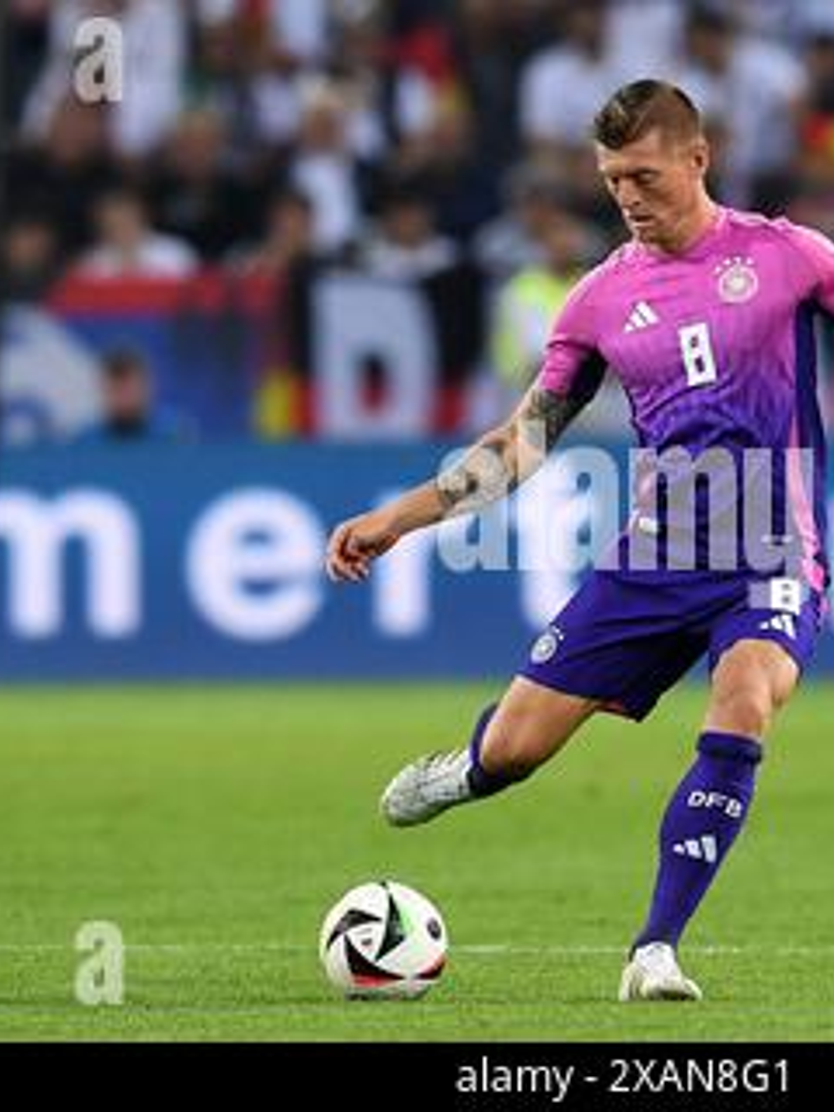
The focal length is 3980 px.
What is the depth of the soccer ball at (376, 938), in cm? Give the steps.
Endpoints: (317, 944), (450, 944)
Physical span: about 32.1 cm
Apparent span = 450 - 317 = 133 px
Depth = focal length * physical span / apparent span = 3980 * 32.1 / 133 = 960.6 cm
